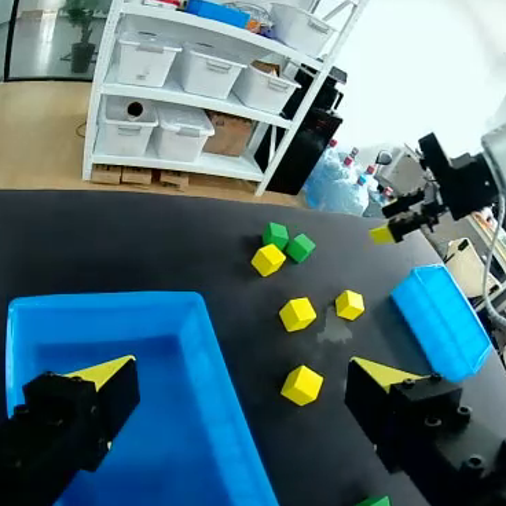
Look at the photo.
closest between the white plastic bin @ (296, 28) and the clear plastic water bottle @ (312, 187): white plastic bin
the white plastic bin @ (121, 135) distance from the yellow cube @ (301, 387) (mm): 1411
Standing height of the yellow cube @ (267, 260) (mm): 28
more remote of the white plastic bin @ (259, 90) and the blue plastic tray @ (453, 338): white plastic bin
